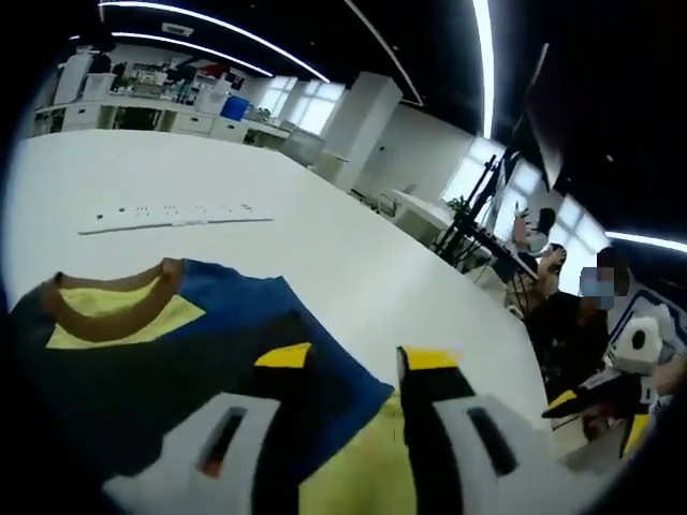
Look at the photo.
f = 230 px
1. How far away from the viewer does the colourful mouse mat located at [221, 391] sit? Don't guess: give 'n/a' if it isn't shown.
n/a
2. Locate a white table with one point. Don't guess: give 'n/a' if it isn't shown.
[354, 267]
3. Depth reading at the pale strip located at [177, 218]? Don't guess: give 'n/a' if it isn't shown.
Around 8.5 in.
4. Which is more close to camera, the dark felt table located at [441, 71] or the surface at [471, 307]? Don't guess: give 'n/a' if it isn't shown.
n/a
